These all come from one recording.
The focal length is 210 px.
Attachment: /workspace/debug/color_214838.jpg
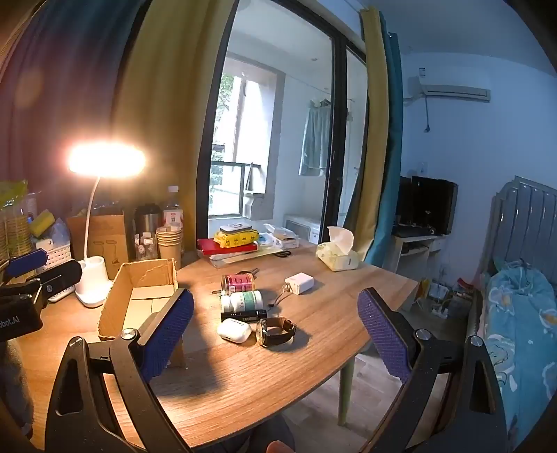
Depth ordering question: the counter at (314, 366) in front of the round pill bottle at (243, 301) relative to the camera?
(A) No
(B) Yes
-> B
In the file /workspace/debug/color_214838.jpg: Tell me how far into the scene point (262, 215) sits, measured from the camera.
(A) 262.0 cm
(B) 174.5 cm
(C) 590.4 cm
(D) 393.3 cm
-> A
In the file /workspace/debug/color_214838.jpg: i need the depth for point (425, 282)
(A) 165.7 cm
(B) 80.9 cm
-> A
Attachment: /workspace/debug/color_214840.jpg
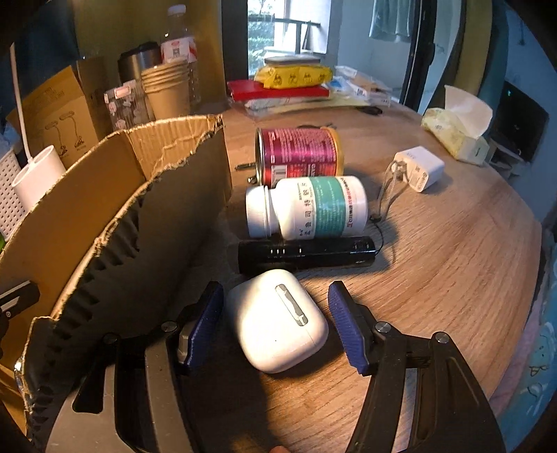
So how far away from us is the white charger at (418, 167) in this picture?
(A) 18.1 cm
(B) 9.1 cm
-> A
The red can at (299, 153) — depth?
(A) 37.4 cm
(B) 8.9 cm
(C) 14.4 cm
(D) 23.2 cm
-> C
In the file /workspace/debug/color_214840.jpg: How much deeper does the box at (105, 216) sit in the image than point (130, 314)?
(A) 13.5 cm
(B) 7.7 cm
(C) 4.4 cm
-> B
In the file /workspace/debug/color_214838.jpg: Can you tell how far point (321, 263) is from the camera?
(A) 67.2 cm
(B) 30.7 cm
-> A
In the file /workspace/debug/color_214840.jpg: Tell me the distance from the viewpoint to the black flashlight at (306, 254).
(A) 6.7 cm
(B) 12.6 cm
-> B
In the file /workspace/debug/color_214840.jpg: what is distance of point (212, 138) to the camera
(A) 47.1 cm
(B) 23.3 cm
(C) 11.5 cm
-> C
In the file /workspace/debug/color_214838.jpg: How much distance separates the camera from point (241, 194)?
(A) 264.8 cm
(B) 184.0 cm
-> A
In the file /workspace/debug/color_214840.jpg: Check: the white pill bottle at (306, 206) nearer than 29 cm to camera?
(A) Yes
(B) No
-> A
